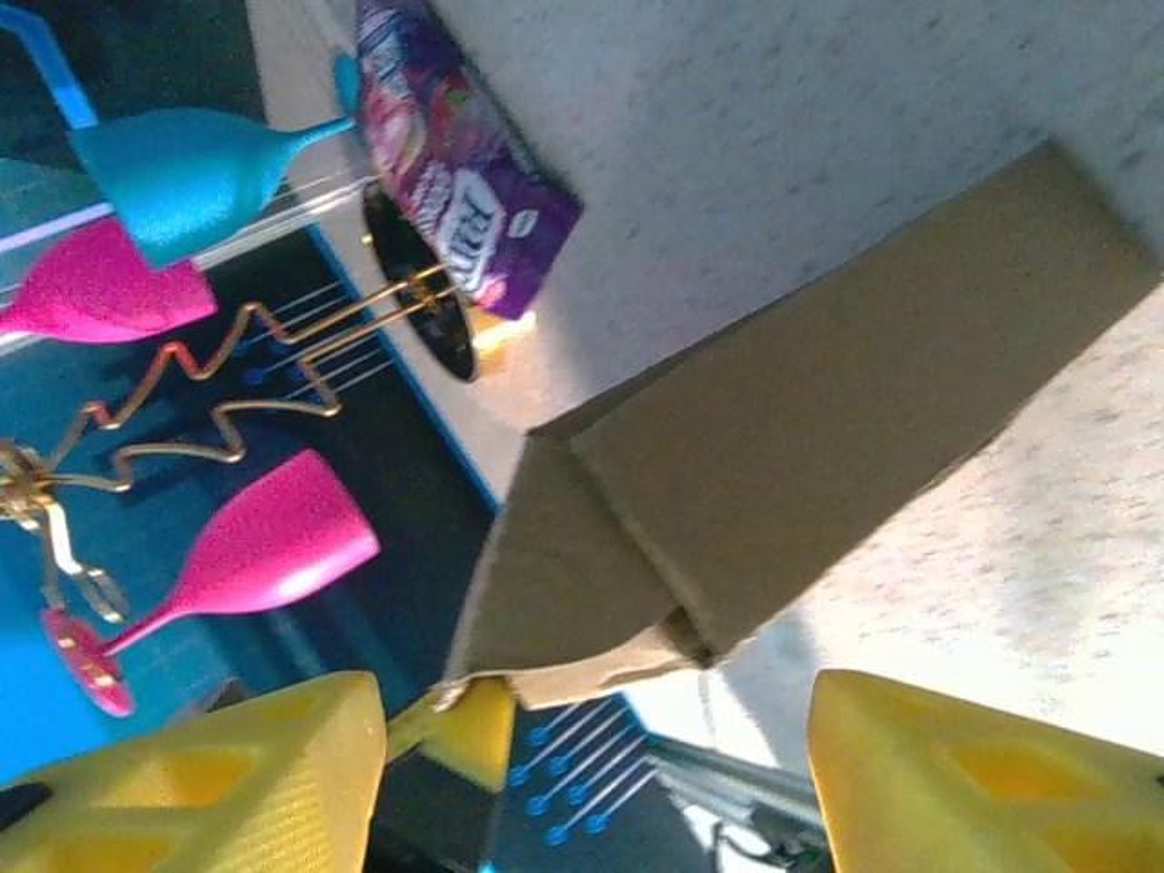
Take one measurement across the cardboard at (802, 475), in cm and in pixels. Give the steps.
Physical size ≈ 4.1 cm
Edges: (722, 332), (846, 554)
Size in pixels = √((846 - 722)² + (554 - 332)²) = 254 px
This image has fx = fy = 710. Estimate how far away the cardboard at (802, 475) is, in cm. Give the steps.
Depth = focal length · physical size / size in pixels = 710 · 4.1 / 254 = 11.5 cm
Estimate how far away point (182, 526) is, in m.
0.703
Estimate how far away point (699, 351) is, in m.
0.118
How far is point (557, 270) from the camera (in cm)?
37.6
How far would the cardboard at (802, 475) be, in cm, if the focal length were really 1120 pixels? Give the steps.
Depth = focal length · physical size / size in pixels = 1120 · 4.1 / 254 = 18.1 cm
